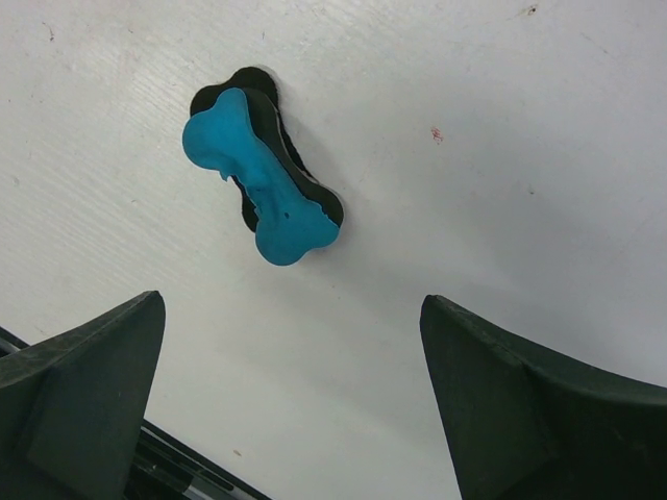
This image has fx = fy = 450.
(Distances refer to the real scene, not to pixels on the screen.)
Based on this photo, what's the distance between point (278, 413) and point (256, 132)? around 157 mm
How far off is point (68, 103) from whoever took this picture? around 197 mm
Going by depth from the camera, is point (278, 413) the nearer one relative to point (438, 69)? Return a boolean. false
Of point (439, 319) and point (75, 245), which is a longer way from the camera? point (75, 245)
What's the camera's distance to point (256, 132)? around 175 mm
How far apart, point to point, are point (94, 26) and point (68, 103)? around 37 mm
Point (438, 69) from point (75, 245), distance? around 193 mm
